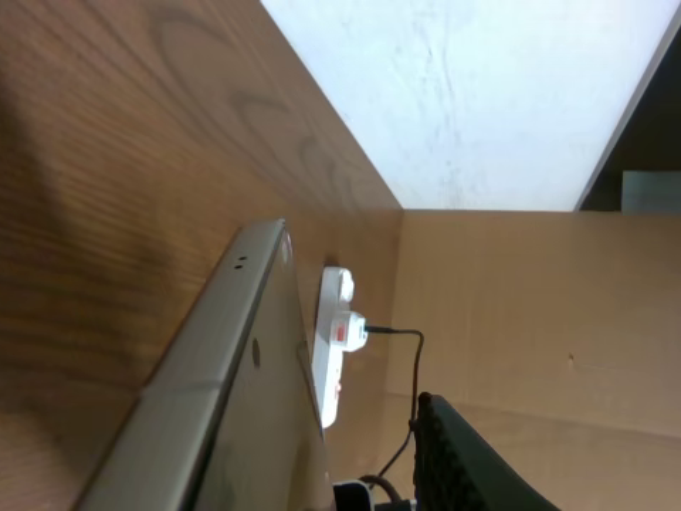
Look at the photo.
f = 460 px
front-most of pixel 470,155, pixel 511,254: pixel 470,155
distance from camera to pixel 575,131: 63.4 cm
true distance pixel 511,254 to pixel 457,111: 45.5 cm
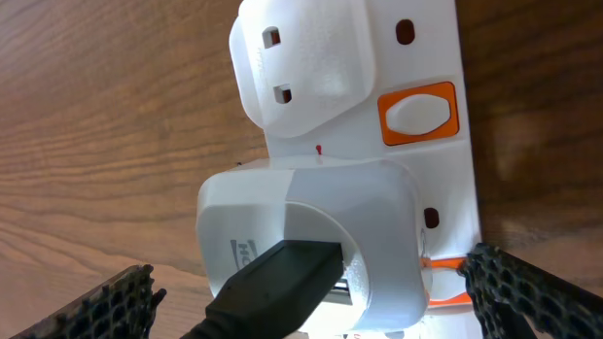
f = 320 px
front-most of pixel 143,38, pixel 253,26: pixel 253,26
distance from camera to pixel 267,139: 11.2 cm
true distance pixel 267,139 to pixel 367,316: 6.5 cm
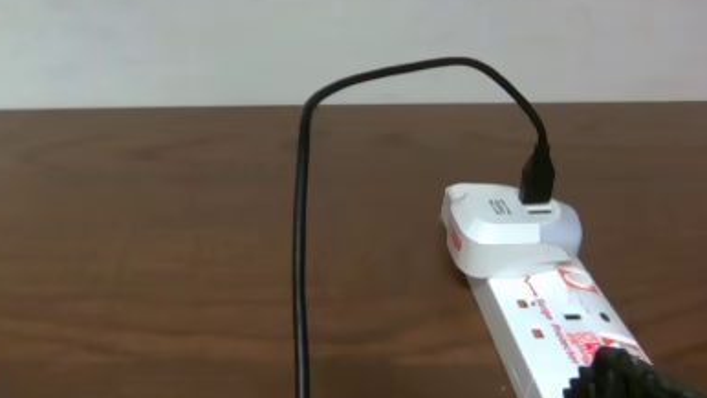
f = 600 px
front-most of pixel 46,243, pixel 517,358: pixel 517,358
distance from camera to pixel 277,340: 33.2 cm
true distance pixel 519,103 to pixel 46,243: 45.0 cm
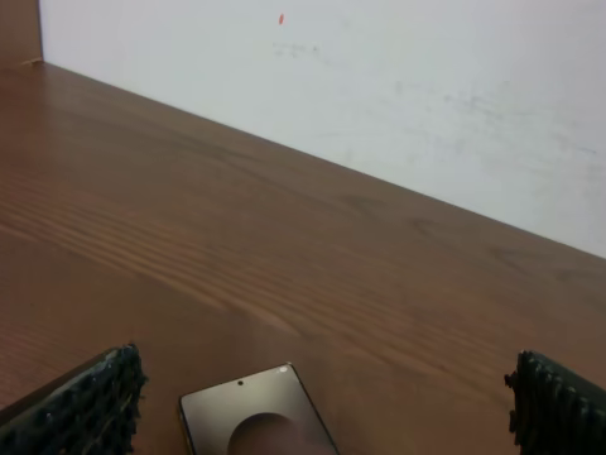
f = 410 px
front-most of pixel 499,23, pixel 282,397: pixel 282,397
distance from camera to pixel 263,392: 25.9 cm
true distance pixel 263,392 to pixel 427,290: 21.6 cm
